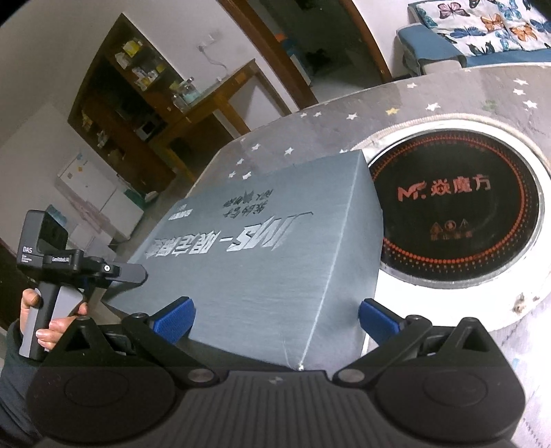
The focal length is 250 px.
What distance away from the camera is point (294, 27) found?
2.865m

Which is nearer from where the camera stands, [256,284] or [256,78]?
[256,284]

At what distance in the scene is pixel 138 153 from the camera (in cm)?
327.2

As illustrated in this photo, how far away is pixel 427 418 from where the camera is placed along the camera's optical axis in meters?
0.034

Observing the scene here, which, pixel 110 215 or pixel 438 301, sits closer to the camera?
pixel 438 301

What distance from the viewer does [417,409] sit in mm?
37

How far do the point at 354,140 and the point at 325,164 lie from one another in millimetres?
224

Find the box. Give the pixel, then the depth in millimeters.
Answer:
(269, 248), 152 millimeters

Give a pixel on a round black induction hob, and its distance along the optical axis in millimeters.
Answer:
(458,221), 201 millimeters

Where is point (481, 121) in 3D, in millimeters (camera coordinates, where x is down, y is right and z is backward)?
(-163, 292, -245)

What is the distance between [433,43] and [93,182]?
151.05 inches

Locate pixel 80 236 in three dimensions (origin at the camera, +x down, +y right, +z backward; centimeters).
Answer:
(-0.5, -269.9, -281.6)

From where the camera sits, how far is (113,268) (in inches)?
8.28

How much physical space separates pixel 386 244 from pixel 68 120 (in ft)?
15.106

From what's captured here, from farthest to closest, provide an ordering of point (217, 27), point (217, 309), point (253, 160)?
point (217, 27)
point (253, 160)
point (217, 309)

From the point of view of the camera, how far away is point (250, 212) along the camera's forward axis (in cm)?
19.7

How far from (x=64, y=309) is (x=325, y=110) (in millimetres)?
592

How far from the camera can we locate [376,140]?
34.8cm

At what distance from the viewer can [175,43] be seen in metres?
1.723
